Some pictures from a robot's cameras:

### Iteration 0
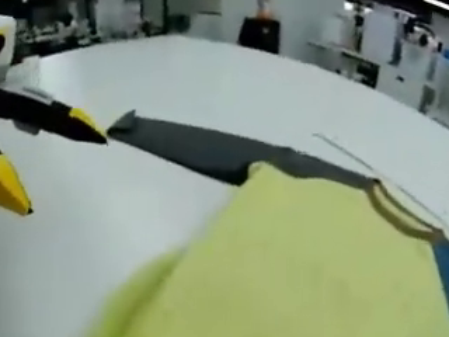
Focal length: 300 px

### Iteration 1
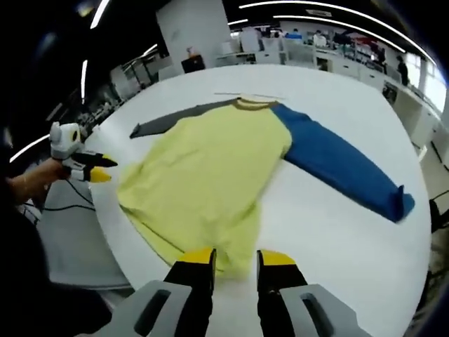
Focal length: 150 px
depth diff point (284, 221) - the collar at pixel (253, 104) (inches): -7.7
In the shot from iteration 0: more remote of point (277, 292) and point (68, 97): point (68, 97)
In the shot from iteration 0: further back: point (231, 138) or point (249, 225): point (231, 138)
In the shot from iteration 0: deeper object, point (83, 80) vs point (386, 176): point (83, 80)
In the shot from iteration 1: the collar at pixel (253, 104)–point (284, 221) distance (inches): 13.1
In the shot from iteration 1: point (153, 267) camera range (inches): 6.9
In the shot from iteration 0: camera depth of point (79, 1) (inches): 165.4
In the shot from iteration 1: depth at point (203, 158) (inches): 11.1
